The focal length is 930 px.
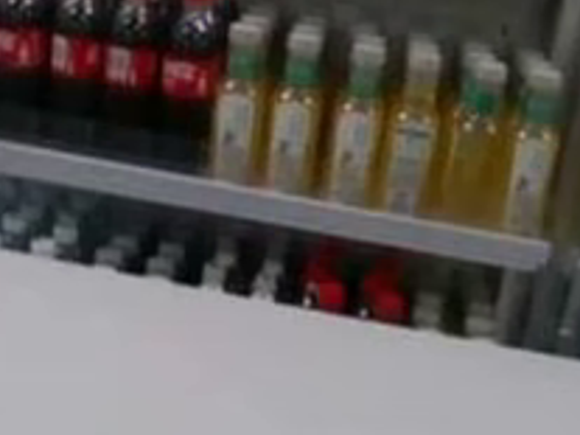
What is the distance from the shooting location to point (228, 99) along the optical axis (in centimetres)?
113.3

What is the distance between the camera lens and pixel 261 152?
1.154 meters

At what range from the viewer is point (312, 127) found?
113.4cm

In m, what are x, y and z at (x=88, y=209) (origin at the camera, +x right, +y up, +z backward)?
(-0.301, 0.012, -1.373)

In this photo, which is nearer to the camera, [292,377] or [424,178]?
[292,377]

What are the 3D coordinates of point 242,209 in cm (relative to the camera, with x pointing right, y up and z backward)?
(-5.9, 1.0, -113.5)

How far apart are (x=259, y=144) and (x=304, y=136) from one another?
0.190 ft

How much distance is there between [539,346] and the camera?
1120mm

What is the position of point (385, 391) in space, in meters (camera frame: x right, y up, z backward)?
(0.054, -0.099, -0.526)

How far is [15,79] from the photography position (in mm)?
1147

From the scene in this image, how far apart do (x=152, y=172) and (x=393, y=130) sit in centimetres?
29.7

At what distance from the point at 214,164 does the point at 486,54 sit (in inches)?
14.40

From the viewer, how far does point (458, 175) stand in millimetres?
1139

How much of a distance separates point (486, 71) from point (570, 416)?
654mm

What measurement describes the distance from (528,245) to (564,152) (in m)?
0.121

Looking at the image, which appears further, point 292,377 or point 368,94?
point 368,94

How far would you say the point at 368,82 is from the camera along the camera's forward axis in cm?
112.5

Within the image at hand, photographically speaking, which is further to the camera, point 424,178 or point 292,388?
point 424,178

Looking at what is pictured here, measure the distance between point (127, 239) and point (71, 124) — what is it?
219 millimetres

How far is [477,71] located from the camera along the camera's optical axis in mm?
1118

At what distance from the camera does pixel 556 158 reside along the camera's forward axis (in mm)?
1130
